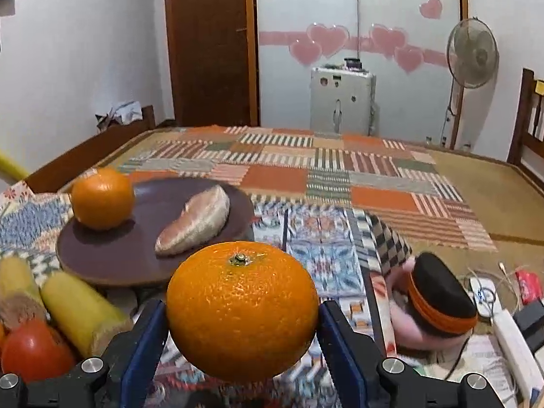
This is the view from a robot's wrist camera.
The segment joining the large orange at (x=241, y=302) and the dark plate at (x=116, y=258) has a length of 188 mm.
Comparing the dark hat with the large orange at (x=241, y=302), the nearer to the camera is the large orange.
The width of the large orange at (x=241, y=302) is 57 mm.
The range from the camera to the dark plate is 254 mm.
